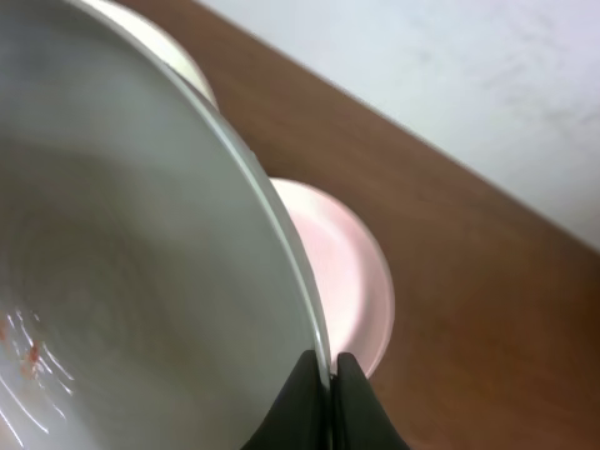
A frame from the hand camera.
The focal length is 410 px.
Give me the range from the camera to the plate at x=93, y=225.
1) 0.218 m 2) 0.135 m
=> 2
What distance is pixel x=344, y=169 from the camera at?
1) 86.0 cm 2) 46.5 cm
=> 2
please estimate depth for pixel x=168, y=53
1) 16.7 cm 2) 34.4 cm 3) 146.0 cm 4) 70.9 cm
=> 2
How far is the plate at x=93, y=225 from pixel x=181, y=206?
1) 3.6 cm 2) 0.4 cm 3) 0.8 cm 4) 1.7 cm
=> 1
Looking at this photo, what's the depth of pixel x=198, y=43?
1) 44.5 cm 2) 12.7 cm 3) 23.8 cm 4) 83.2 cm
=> 1
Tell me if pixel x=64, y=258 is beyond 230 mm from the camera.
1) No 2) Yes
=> 1
